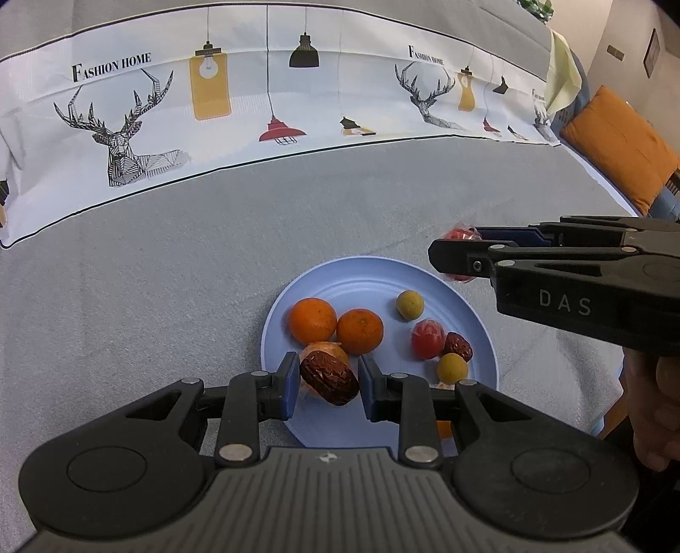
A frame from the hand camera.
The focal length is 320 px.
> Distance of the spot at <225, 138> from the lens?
42.5 cm.
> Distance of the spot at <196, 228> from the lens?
31.5 cm.
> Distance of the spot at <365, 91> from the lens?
53.6 cm.
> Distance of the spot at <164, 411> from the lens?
7.8 cm.
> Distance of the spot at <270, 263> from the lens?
30.4 cm.
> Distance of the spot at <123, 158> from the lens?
35.7 cm.
